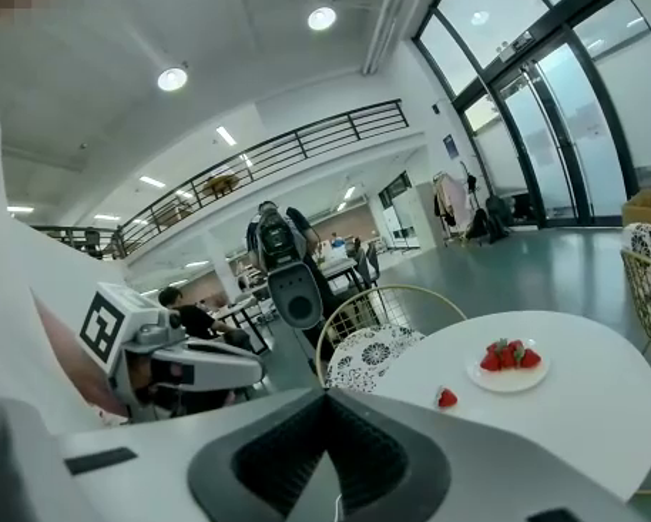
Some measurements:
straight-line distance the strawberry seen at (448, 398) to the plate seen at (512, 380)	11 cm
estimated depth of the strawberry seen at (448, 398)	27 cm
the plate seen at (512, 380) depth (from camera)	24 cm
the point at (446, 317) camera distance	191 cm
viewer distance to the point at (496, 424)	19 cm
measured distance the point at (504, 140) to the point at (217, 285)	646 cm
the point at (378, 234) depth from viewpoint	543 cm
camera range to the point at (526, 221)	294 cm
